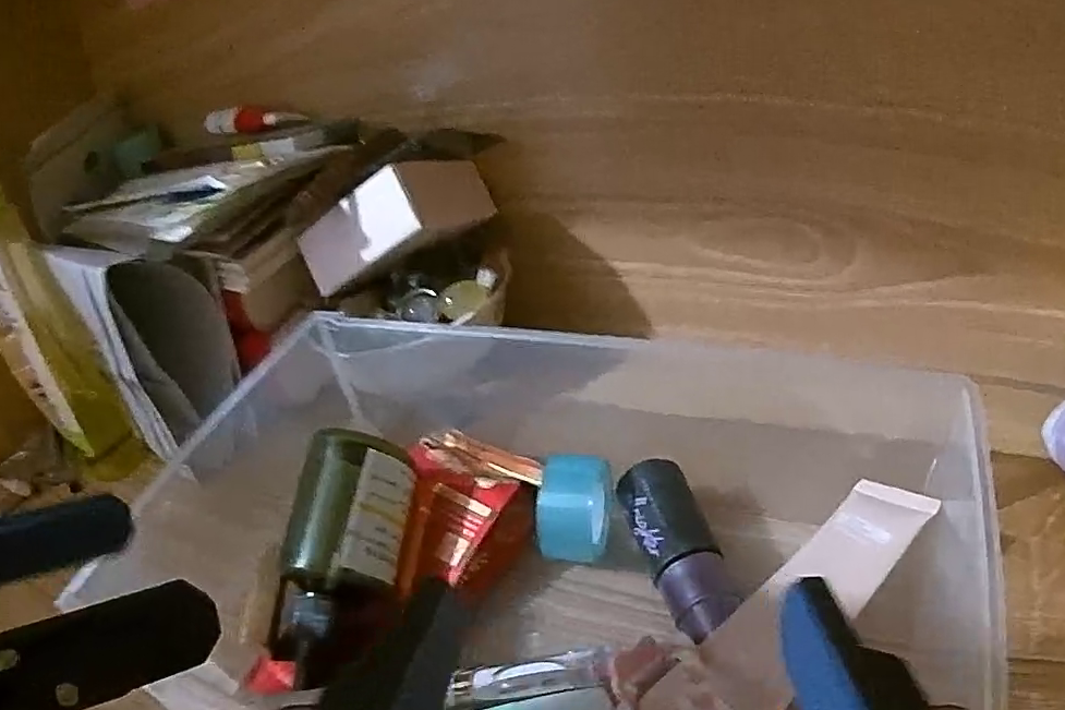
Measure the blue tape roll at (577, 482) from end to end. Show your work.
True size ≈ 3.7 cm
Opposite edges: (573, 455), (573, 561)
Size in pixels = 561 − 455 = 106 px
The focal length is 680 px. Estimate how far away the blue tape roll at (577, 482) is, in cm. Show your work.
Depth = focal length × true size / size in pixels = 680 × 3.7 / 106 = 23.7 cm
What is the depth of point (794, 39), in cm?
23.8
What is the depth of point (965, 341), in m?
0.296
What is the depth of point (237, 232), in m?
0.273
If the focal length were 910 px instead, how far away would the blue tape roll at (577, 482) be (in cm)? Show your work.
Depth = focal length × true size / size in pixels = 910 × 3.7 / 106 = 31.8 cm
